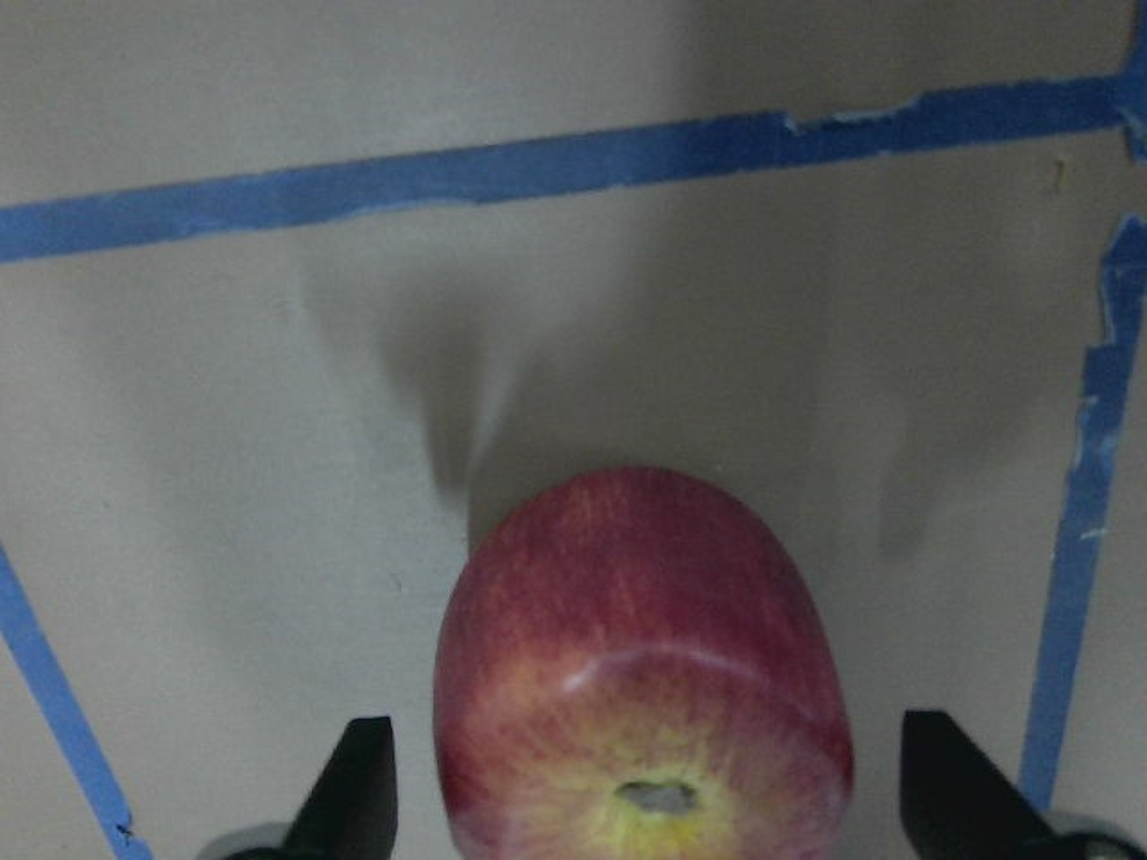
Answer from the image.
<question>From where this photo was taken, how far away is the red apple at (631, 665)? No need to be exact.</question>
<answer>12 cm</answer>
